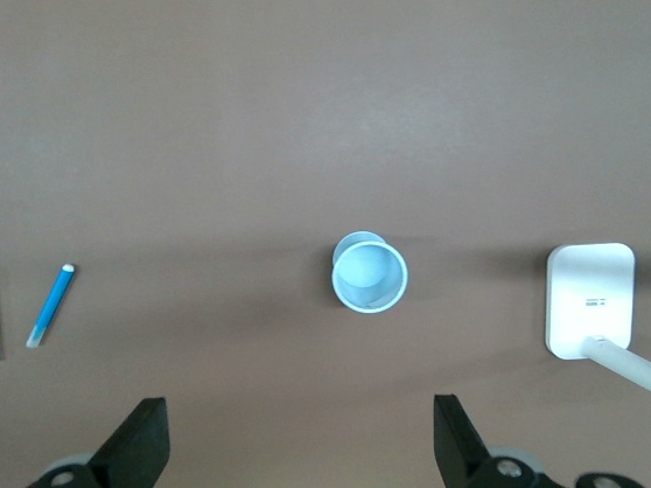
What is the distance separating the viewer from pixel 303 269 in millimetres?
638

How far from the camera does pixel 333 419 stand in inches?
26.54

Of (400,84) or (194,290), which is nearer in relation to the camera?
(400,84)

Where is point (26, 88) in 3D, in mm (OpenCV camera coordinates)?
(-397, -207, 598)

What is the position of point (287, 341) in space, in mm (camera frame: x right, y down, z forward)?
(-54, 141, 654)

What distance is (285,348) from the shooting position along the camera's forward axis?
25.82 inches

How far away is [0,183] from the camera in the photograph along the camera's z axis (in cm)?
61.7

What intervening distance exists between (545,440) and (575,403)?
0.242 ft

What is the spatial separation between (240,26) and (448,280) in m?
0.446

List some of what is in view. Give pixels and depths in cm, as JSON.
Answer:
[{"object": "blue cup", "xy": [369, 273], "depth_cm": 63.2}]

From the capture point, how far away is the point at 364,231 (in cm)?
63.1

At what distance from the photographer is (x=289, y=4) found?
1.913 feet

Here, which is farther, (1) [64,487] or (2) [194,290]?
(2) [194,290]

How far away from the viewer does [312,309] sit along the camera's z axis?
25.49 inches

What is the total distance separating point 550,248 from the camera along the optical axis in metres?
0.635

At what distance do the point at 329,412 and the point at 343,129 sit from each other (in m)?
0.412

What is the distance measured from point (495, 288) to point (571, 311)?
0.364ft

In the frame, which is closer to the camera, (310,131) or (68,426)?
(310,131)
